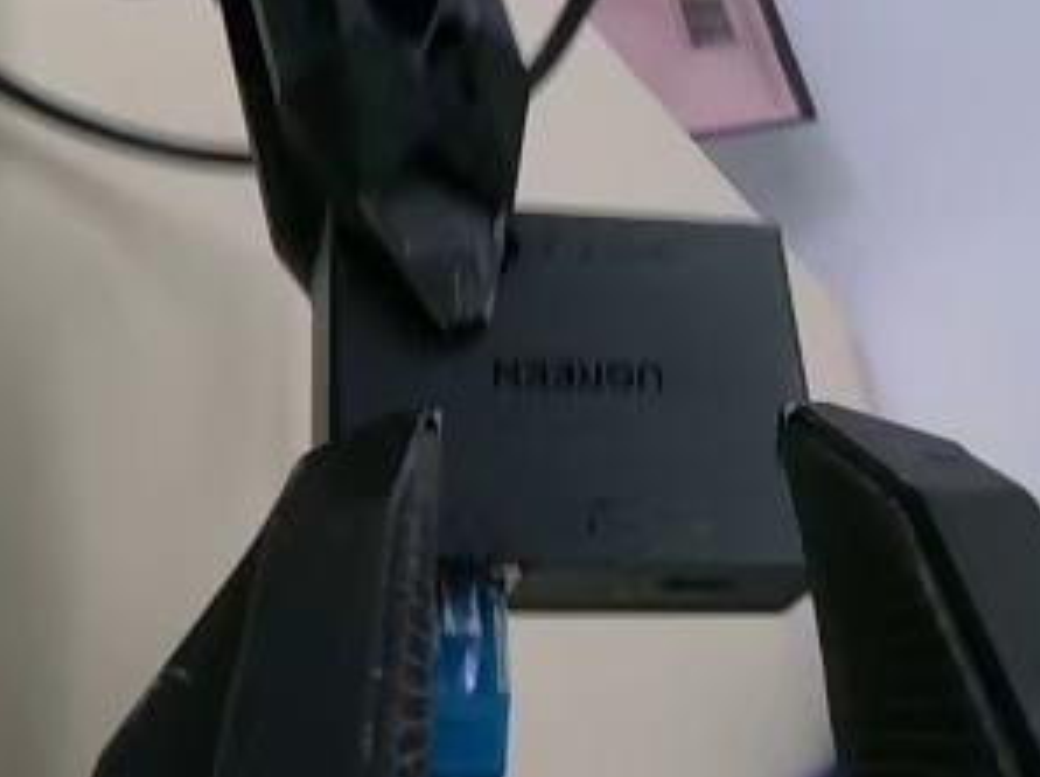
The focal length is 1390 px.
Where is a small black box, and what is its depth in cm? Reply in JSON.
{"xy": [621, 397], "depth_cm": 13.9}
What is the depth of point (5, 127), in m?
0.30
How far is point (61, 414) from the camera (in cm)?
27.2
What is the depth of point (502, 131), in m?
0.15
